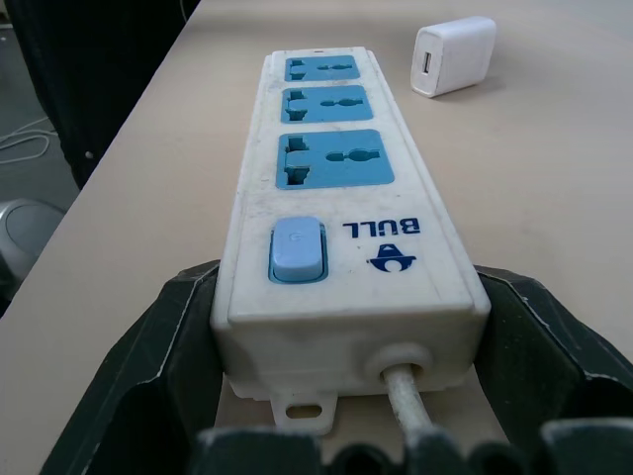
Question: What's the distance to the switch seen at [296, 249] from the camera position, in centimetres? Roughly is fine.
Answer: 8cm

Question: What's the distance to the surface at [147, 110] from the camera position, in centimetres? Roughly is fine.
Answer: 21cm

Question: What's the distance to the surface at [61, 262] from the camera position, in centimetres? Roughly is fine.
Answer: 12cm

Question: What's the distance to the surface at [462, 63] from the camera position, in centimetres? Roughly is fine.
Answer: 21cm

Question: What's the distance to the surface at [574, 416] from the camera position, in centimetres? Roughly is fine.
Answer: 6cm

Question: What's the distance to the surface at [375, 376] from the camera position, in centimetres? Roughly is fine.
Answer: 8cm

